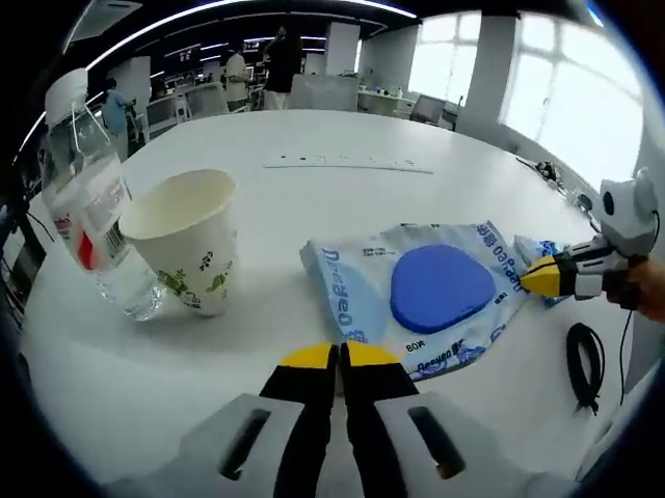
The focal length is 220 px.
### Give the depth of the white desk at <343, 135> relative to the camera.
[A] 167 centimeters
[B] 110 centimeters
[C] 72 centimeters
[D] 47 centimeters
D

### How far away does pixel <452, 331> sit from the point where this was shot?
[A] 6 centimeters
[B] 13 centimeters
[C] 3 centimeters
B

### Pixel <348, 91> or pixel <323, 357>, which one's closer?
[A] pixel <323, 357>
[B] pixel <348, 91>
A

### Length of the straight line joining the white desk at <343, 135> and pixel <290, 146>?
[A] 7 centimeters
[B] 16 centimeters
B

### I need the depth offset of pixel <239, 114> relative to pixel <290, 146>, please.
[A] 49 centimeters
[B] 9 centimeters
[C] 16 centimeters
[D] 28 centimeters
D

### how far away is pixel <468, 281> from the camera in this shot
[A] 32 centimeters
[B] 16 centimeters
[C] 65 centimeters
[D] 8 centimeters
B

### Depth to pixel <466, 356>, please.
[A] 22 centimeters
[B] 41 centimeters
[C] 12 centimeters
C

